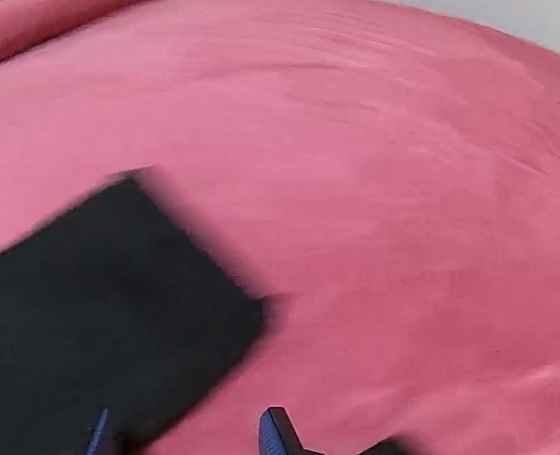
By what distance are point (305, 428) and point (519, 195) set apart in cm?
23.1

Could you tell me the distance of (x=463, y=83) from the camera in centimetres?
41.6

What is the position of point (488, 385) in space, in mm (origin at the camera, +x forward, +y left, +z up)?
(158, -98, -63)

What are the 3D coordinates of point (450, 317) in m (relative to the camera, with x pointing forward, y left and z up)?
(0.184, -0.085, -0.039)

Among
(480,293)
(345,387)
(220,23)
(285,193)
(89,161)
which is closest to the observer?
(345,387)

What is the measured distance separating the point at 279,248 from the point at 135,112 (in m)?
0.222

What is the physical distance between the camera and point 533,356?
0.168 m

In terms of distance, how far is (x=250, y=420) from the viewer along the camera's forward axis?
14.5cm

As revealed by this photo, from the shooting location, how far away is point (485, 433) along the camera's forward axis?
0.141 metres

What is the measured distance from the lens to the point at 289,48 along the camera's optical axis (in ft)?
1.555

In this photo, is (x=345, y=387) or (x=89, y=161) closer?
(x=345, y=387)

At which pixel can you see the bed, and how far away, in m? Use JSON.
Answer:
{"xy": [420, 190], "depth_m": 0.256}

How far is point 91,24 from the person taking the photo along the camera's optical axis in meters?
0.849

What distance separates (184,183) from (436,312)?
0.556 ft

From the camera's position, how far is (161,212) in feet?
0.762

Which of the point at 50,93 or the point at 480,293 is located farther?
the point at 50,93

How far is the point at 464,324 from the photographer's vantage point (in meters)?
0.181

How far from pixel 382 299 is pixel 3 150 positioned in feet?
1.197
